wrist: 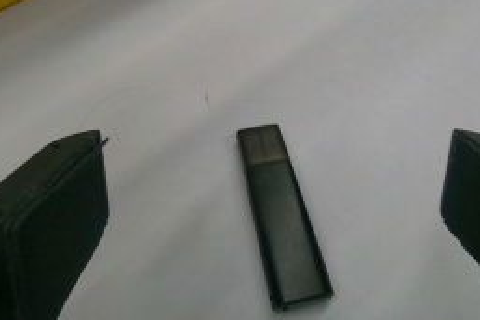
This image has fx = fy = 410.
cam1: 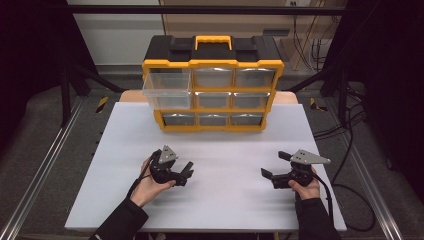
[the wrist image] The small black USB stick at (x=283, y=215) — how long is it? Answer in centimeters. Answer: 5.9
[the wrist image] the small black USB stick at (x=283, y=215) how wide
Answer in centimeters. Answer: 1.7
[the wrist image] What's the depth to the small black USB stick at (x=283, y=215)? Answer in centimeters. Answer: 12.8
